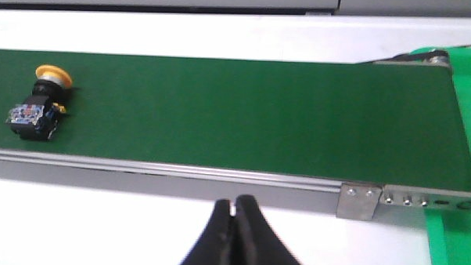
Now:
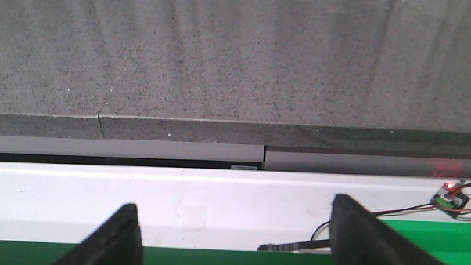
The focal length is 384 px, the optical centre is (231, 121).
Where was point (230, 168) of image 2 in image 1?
[305, 14]
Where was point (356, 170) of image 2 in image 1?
[432, 13]
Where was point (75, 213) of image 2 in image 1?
[169, 51]
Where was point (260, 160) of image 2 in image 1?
[335, 6]
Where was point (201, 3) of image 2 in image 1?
out of view
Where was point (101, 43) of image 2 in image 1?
out of view
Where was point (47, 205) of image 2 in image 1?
[145, 44]
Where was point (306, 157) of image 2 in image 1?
[381, 0]
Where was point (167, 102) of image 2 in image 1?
out of view
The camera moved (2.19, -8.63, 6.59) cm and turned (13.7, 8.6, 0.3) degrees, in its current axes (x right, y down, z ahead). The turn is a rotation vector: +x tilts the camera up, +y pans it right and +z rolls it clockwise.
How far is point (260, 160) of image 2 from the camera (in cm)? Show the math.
Match in image 1: (335, 6)
Lens distortion: small
With the camera's turn undone = (335, 6) rotated by (-13.7, -8.6, -0.3) degrees = (272, 103)
Parallax in y = 103 - 160 = -57 px
Pixels from centre = 103 - 121 = -18 px
Depth = (focal length × move down - pixels from centre × move ahead) / parallax = (384 × (-8.63) - (-18) × 6.59) / (-57) = (-3313.92 - (-118.62)) / (-57) = -3195.3 / (-57) = 56.1 cm
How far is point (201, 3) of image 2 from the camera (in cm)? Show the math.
Match in image 1: out of view, so can't triangulate
Depth by eye ≈ 78.6 cm
